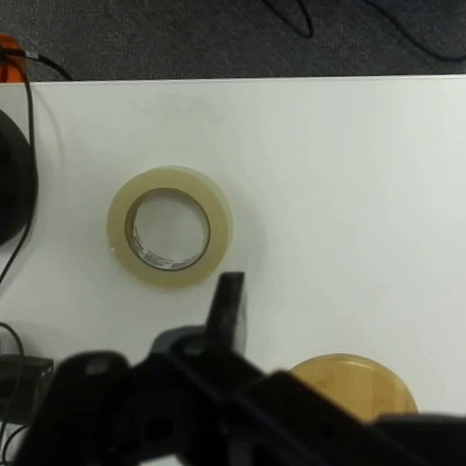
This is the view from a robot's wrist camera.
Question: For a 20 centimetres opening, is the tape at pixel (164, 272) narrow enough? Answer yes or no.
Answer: yes

